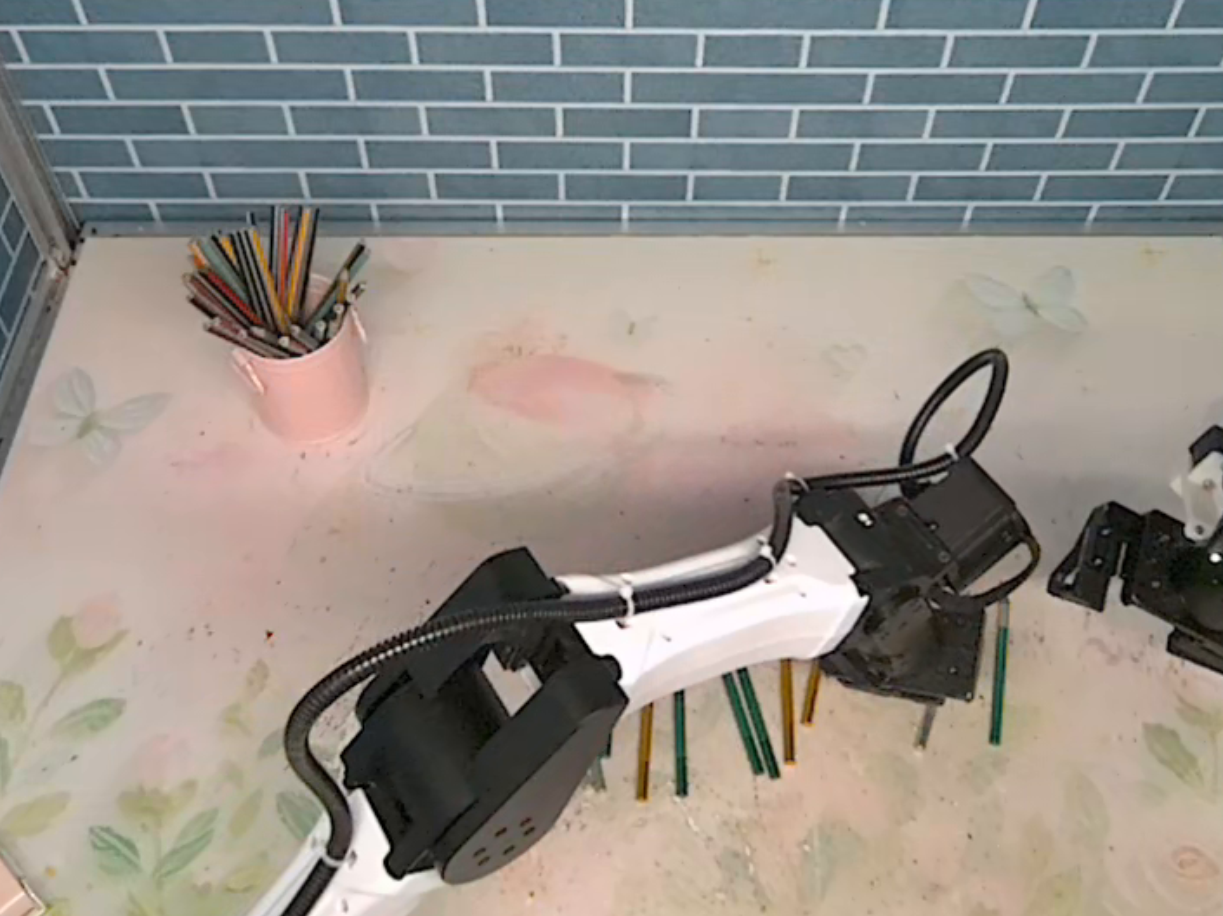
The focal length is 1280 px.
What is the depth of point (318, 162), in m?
1.212
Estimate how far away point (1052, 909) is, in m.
0.843
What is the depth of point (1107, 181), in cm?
123.5
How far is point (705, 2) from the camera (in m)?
1.076
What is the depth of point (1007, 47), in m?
1.113
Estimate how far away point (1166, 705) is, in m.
0.935
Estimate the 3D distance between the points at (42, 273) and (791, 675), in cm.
83.0
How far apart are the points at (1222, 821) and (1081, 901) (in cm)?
12.2
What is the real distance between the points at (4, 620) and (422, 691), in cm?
55.5
